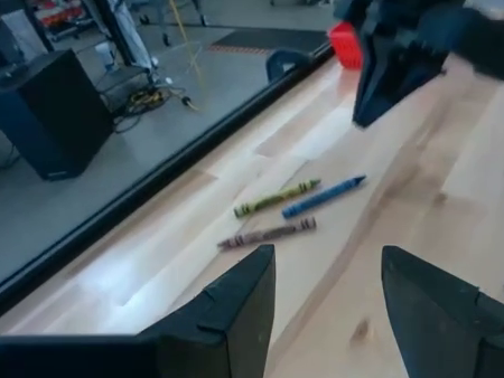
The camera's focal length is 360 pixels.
- Suppose the blue crayon seen at (x=346, y=185) slid a tiny bit left within the picture. Would its on-screen distance from the yellow-green crayon seen at (x=250, y=207) grow?
- No
- In the camera image, which way does the gripper travel when it goes straight from the blue crayon seen at (x=346, y=185) over to the yellow-green crayon seen at (x=250, y=207): right or left?
- Left
